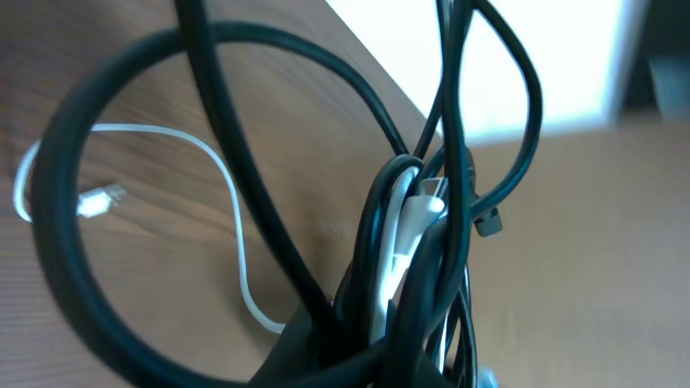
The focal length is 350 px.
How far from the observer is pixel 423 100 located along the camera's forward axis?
72.1 cm

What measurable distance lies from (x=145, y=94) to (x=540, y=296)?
0.832 m

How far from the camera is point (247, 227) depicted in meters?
0.334

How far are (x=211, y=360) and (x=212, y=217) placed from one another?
0.401 feet

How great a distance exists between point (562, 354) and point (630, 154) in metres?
0.446

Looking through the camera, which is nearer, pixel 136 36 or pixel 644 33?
pixel 136 36

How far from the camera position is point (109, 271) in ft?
0.760

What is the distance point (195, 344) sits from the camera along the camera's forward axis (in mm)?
284

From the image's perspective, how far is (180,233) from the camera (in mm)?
276

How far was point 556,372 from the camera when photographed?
72.6cm

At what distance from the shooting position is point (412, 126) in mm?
711

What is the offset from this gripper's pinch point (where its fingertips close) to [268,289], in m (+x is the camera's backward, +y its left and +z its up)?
(-0.259, 0.079, -0.063)

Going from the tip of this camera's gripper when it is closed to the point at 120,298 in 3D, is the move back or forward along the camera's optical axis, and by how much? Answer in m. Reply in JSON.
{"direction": "forward", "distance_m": 0.141}

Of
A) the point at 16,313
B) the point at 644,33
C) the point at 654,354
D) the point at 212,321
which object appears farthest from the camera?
the point at 654,354

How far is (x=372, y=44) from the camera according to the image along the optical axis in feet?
1.853

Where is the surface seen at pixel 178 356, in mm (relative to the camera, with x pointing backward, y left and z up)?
(-270, 132, -126)

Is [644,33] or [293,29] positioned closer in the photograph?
[293,29]

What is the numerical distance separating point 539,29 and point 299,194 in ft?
1.406

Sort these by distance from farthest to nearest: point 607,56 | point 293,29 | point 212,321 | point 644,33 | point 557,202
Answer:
point 557,202 → point 607,56 → point 644,33 → point 293,29 → point 212,321

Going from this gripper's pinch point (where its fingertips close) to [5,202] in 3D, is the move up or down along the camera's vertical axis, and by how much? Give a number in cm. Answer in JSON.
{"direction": "up", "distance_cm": 2.9}

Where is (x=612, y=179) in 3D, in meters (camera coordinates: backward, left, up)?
(-0.744, -0.568, 0.032)

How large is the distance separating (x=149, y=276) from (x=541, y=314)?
2.601ft

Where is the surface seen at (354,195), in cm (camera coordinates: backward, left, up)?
(-50.3, -0.9, -0.2)

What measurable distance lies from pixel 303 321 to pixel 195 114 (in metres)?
0.261

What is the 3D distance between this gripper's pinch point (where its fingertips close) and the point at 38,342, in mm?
212

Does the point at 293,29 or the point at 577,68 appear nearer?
the point at 293,29

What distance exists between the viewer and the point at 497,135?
85.5cm
